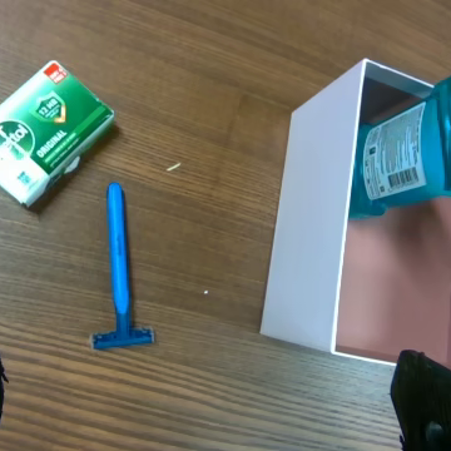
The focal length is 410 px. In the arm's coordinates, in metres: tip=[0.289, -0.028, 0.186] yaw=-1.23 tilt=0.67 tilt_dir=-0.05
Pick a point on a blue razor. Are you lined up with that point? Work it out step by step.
Blue razor: pixel (128, 336)
Going straight down, the gripper lands at: (116, 318)
Offset right in the picture ≈ 0.008 m
Offset up in the picture ≈ -0.012 m
Picture right, in the arm's axes = (cos(yaw), sin(yaw)) = (cos(-1.23), sin(-1.23)) = (0.334, -0.942)
Picture up, in the arm's axes = (-sin(yaw), cos(yaw)) = (0.942, 0.334)
Move = offset right × picture right + offset up × picture up = 0.008 × (0.334, -0.942) + (-0.012) × (0.942, 0.334) = (-0.009, -0.012) m
Goal = tip + move = (0.289, -0.028) + (-0.009, -0.012) = (0.280, -0.040) m
Length of the move = √((-0.009)² + (-0.012)²) = 0.015 m
Lined up (within 0.02 m)? 0.015 < 0.02, so yes
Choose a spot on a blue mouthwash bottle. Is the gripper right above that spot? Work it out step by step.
Blue mouthwash bottle: pixel (434, 152)
Going straight down, the gripper lands at: (116, 318)
Offset right in the picture ≈ 0.185 m
Offset up in the picture ≈ 0.106 m
Picture right, in the arm's axes = (cos(yaw), sin(yaw)) = (cos(-1.23), sin(-1.23)) = (0.334, -0.942)
Picture up, in the arm's axes = (-sin(yaw), cos(yaw)) = (0.942, 0.334)
Move = offset right × picture right + offset up × picture up = 0.185 × (0.334, -0.942) + 0.106 × (0.942, 0.334) = (0.162, -0.139) m
Goal = tip + move = (0.289, -0.028) + (0.162, -0.139) = (0.451, -0.167) m
Length of the move = √(0.162² + (-0.139)²) = 0.213 m
Lined up (within 0.02 m)? 0.213 ≥ 0.02, so no
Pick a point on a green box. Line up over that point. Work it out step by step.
Green box: pixel (25, 144)
Going straight down, the gripper lands at: (116, 318)
Offset right in the picture ≈ -0.063 m
Offset up in the picture ≈ 0.108 m
Picture right, in the arm's axes = (cos(yaw), sin(yaw)) = (cos(-1.23), sin(-1.23)) = (0.334, -0.942)
Picture up, in the arm's axes = (-sin(yaw), cos(yaw)) = (0.942, 0.334)
Move = offset right × picture right + offset up × picture up = -0.063 × (0.334, -0.942) + 0.108 × (0.942, 0.334) = (0.081, 0.095) m
Goal = tip + move = (0.289, -0.028) + (0.081, 0.095) = (0.370, 0.067) m
Length of the move = √(0.081² + 0.095²) = 0.125 m
Lined up to begin with (within 0.02 m)? 0.125 ≥ 0.02, so no
